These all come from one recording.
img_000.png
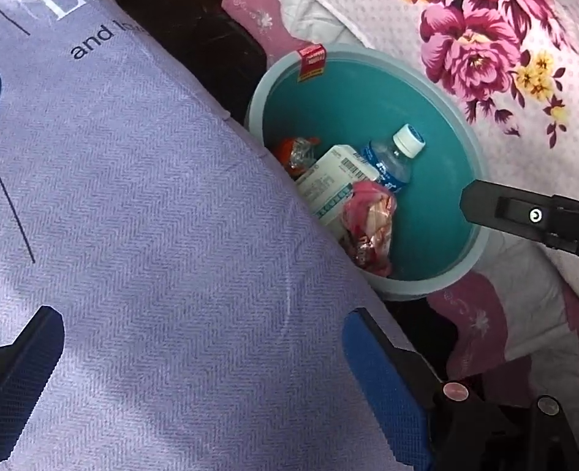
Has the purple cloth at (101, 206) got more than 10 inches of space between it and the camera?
No
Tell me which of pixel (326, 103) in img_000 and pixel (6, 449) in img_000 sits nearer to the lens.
pixel (6, 449) in img_000
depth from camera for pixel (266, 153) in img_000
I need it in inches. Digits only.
8.1
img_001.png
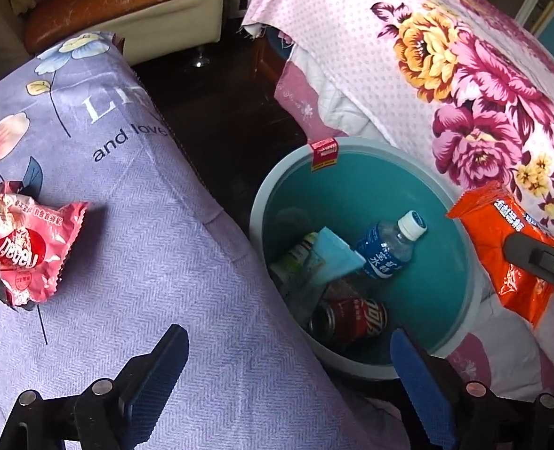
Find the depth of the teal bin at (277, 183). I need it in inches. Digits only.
10.0
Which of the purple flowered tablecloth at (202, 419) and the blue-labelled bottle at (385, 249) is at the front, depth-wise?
purple flowered tablecloth
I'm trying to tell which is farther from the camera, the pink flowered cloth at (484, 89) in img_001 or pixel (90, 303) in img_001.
pink flowered cloth at (484, 89) in img_001
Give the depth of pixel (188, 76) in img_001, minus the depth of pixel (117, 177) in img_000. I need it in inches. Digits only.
31.8
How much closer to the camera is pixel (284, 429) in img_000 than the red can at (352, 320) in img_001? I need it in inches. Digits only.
7.1
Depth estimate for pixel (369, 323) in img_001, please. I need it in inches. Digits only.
13.4
